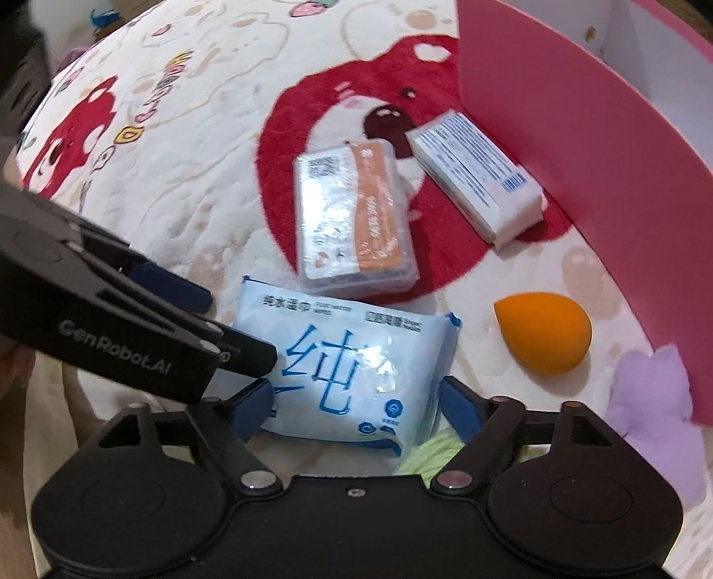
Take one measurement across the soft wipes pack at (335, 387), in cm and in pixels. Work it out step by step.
Actual span ≈ 6.5 cm
Edges: (326, 441), (351, 301)
Span in pixels = √((351 − 326)² + (441 − 301)²) = 142 px
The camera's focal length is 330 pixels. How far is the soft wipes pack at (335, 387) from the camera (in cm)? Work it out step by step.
Depth = focal length × actual span / span in pixels = 330 × 6.5 / 142 = 15.1 cm
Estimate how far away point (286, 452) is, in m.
0.158
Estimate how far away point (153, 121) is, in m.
0.250
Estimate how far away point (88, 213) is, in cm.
22.2
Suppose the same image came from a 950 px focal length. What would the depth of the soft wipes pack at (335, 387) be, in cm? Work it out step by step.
Depth = focal length × actual span / span in pixels = 950 × 6.5 / 142 = 43.5 cm
